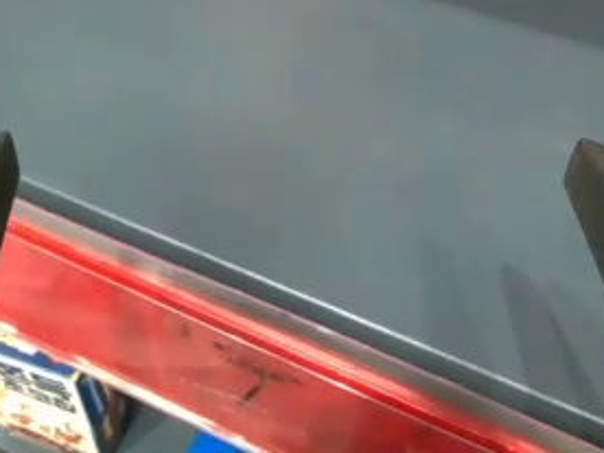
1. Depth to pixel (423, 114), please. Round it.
9 inches, roughly.
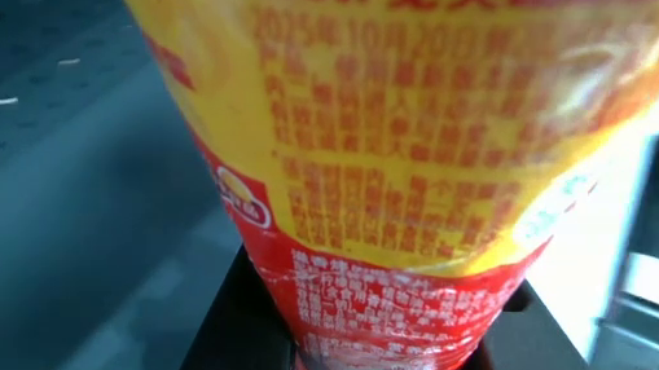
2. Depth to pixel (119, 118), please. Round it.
13 inches, roughly.
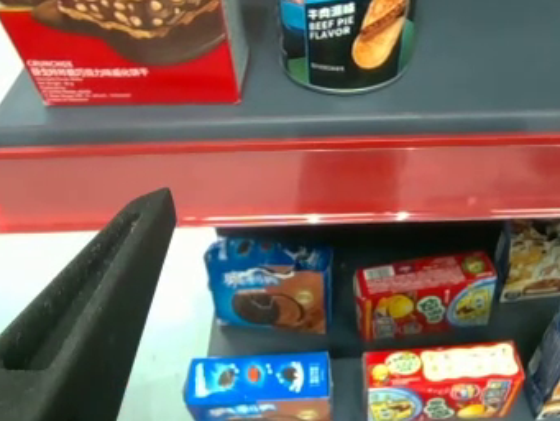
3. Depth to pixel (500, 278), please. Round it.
23 inches, roughly.
